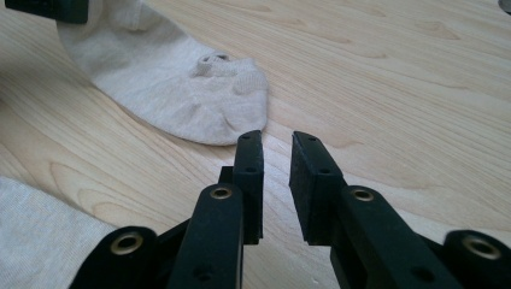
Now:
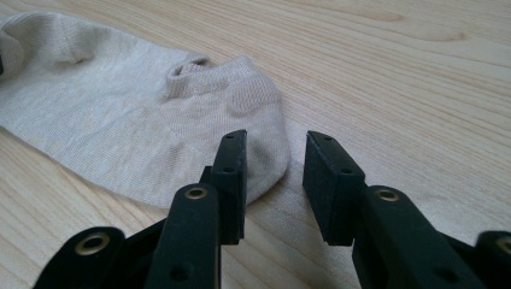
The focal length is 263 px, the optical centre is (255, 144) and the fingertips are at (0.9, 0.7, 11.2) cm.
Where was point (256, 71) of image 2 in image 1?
[256, 68]
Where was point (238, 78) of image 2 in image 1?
[243, 71]
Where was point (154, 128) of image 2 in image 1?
[184, 91]
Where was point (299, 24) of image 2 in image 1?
[282, 39]
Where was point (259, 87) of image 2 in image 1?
[256, 78]
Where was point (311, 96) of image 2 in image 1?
[288, 84]
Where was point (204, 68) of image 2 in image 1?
[223, 60]
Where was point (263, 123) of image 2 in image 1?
[253, 100]
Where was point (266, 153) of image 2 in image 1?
[253, 118]
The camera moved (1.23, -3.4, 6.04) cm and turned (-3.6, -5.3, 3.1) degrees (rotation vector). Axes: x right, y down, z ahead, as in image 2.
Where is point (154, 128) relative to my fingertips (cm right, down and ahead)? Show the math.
Same point in image 1: (184, 91)
Lens distortion: small
Corrected for the turn = (184, 91) rotated by (3.6, 5.3, -3.1) degrees = (206, 78)
Disparity in x = 206 - 154 = 52 px
Pixels from centre = 206 - 255 = -49 px
Depth = (focal length * move right - pixels from centre * move ahead) / disparity = (263 * 1.23 - (-49) * 6.04) / 52 = (323.49 - (-295.96)) / 52 = 619.45 / 52 = 11.9 cm
Right of the camera = (x - centre x) * depth / focal length = (154 - 255) * 11.9 / 263 = -4.6 cm
Down from the camera = (y - centre y) * depth / focal length = (128 - 144) * 11.9 / 263 = -0.7 cm
Offset = (right, down, depth) - fingertips = (-4.6, -0.7, 11.9) - (0.9, 0.7, 11.2) = (-5.5, -1.4, 0.7) cm
Would closing now pinch that exact spot? no
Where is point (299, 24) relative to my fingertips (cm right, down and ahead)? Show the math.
Same point in image 1: (282, 39)
Lens distortion: small
Corrected for the turn = (282, 39) rotated by (3.6, 5.3, -3.1) degrees = (302, 16)
Disparity in y = 16 - 24 = -8 px, too small to triangulate
Depth ≈ 15.7 cm
Right of the camera = (x - centre x) * depth / focal length = (299 - 255) * 15.7 / 263 = 2.6 cm
Down from the camera = (y - centre y) * depth / focal length = (24 - 144) * 15.7 / 263 = -7.2 cm
Offset = (right, down, depth) - fingertips = (2.6, -7.2, 15.7) - (0.9, 0.7, 11.2) = (1.7, -7.9, 4.5) cm
Would closing now pinch that exact spot? no
